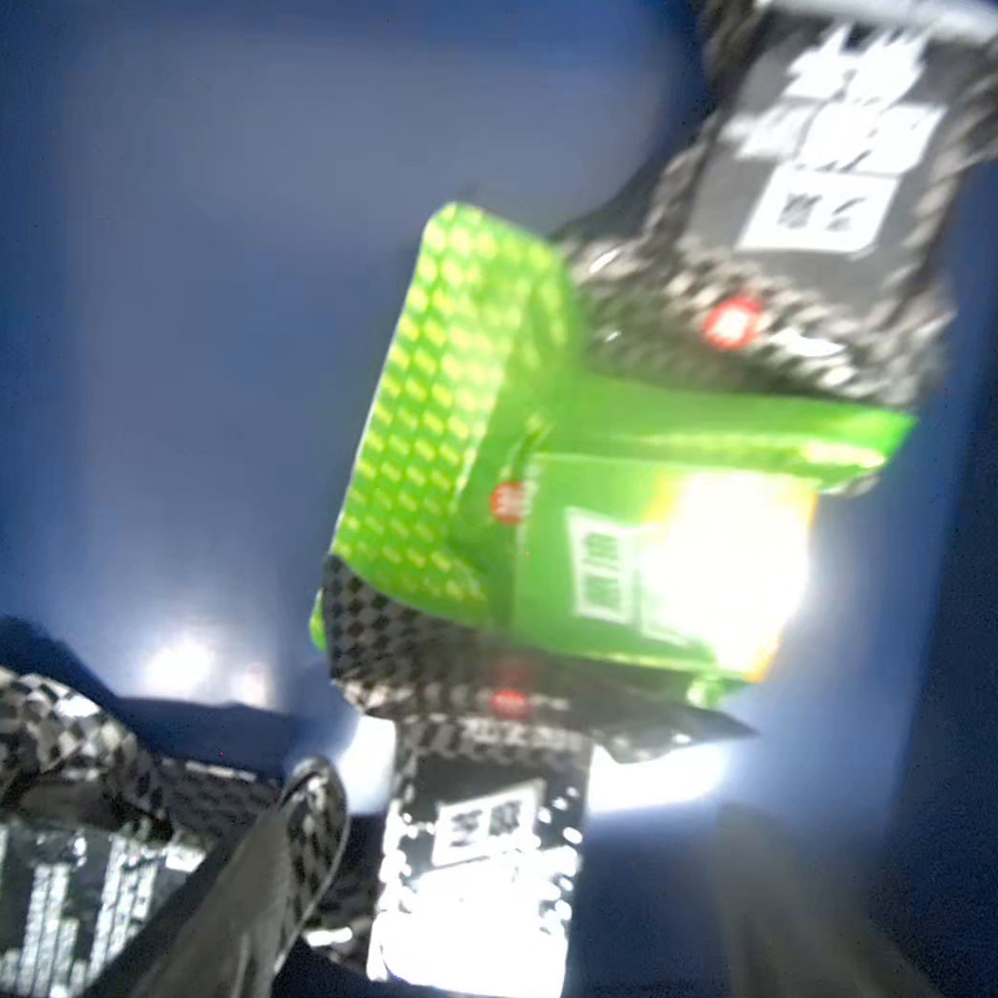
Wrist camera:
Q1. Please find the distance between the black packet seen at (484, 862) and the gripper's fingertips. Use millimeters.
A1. The gap between the jaw tips and the black packet seen at (484, 862) is about 14 mm.

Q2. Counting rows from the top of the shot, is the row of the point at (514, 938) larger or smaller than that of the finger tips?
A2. The row number is larger for the point at (514, 938).

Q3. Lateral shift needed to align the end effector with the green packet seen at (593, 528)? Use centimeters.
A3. The horizontal offset in the image from the tool tip to the green packet seen at (593, 528) is 1.3 cm right.

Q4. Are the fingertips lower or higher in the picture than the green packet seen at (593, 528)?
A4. In the picture, the fingertips appear lower than the green packet seen at (593, 528).

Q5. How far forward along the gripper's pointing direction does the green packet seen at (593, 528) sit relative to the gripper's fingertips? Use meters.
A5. The fingertips would draw even with the green packet seen at (593, 528) after a forward move of 0.017 m.

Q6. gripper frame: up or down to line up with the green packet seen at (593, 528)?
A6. In the gripper's frame, the vertical direction toward the green packet seen at (593, 528) is up.

